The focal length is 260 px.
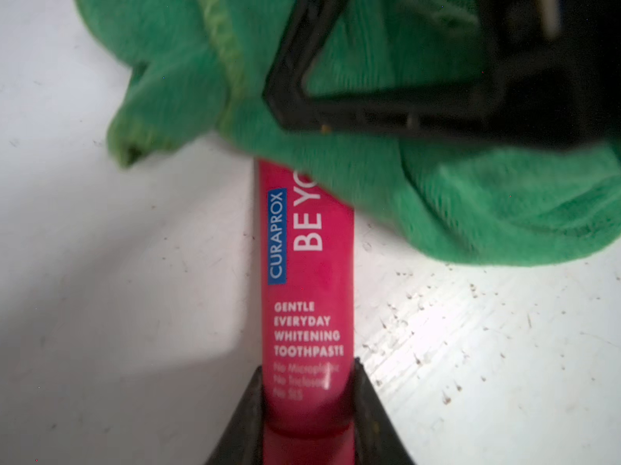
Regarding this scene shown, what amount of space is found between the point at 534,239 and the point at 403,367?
0.061 metres

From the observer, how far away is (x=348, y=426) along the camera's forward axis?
0.268 ft

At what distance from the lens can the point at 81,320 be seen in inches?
3.63

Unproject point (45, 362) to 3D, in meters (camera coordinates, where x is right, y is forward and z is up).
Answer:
(-0.093, 0.089, -0.043)

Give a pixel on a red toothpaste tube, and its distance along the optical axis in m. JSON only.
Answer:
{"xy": [308, 282], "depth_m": 0.084}

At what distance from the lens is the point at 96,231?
97 mm

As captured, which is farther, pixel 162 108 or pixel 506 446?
pixel 506 446

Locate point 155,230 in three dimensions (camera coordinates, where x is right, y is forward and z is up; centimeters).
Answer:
(-6.0, 9.9, 0.1)

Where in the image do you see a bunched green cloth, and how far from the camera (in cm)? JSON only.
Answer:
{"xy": [458, 208], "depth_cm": 8.1}

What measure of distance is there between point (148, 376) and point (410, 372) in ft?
0.316

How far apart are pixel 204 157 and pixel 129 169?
0.029m

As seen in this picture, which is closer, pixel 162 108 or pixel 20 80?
pixel 162 108

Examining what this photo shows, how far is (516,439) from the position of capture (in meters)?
0.102

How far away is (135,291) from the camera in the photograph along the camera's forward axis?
9.5cm

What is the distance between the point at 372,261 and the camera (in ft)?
0.345

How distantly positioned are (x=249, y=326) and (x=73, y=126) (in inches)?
4.03

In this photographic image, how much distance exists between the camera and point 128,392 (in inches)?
3.58

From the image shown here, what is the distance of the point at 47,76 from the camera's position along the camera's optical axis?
4.05 inches
